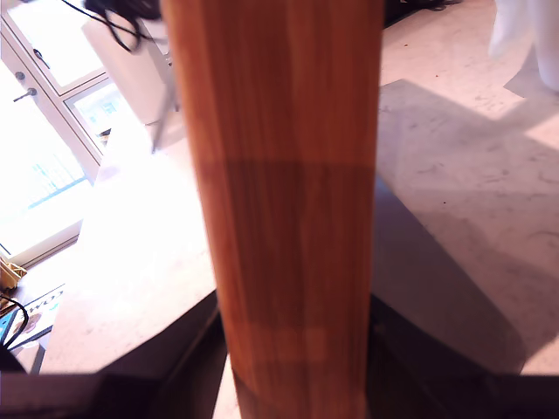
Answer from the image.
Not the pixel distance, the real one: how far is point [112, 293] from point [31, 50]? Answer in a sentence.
The estimated distance from point [31, 50] to point [112, 293] is 258.5cm.
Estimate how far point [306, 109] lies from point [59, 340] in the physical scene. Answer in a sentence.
Point [59, 340] and point [306, 109] sit about 32.2cm from each other.
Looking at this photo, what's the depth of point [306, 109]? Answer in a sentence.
The distance from the camera to point [306, 109] is 6.3cm.
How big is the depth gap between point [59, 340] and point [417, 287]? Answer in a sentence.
Taking point [417, 287] as the reference, point [59, 340] is farther away by 9.5cm.
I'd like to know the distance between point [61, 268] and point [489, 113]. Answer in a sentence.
The actual distance between point [61, 268] and point [489, 113] is close to 251.6cm.
